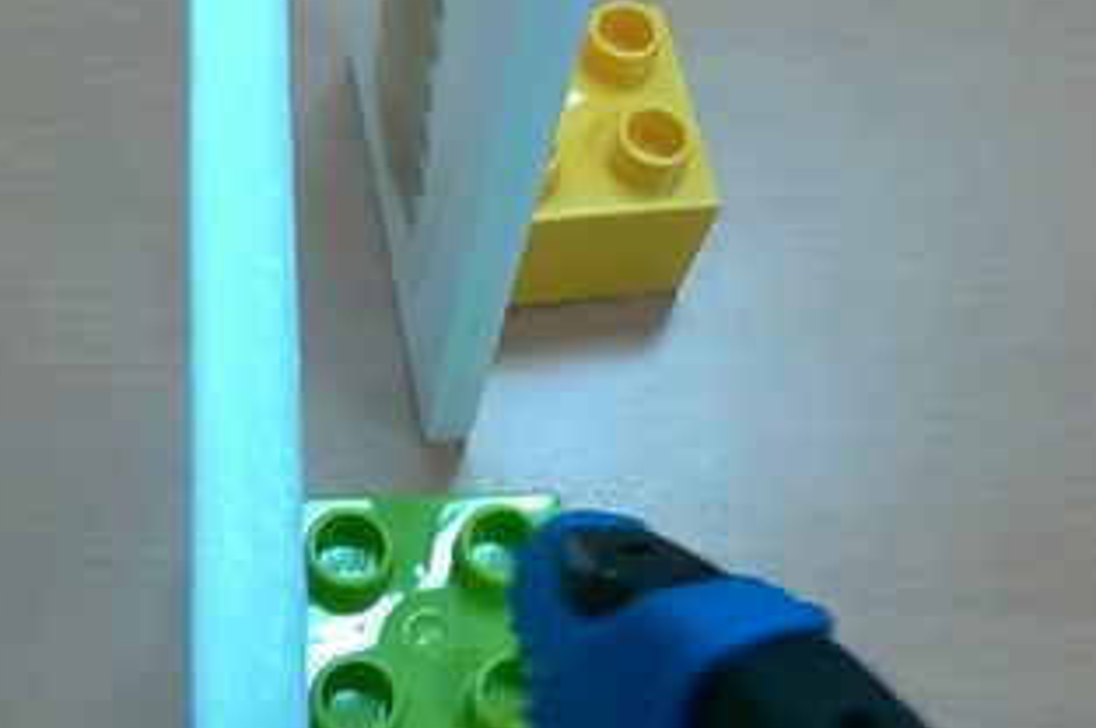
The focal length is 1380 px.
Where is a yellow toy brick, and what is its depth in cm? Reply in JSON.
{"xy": [628, 197], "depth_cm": 17.2}
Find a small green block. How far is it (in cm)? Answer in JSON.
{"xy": [411, 645], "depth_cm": 15.3}
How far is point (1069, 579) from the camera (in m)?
0.179
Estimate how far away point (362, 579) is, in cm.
15.2
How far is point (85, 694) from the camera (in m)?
0.168
